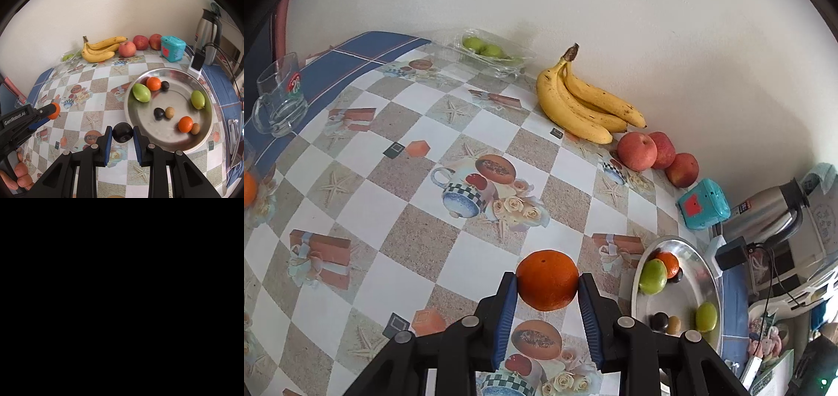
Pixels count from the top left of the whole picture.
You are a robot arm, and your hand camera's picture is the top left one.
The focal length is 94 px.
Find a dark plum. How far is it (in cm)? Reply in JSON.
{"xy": [122, 132], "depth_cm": 11.3}
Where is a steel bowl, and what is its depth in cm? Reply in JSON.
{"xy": [168, 146], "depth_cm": 16.8}
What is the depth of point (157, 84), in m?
0.224
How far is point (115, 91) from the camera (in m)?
0.274
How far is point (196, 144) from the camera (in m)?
0.132
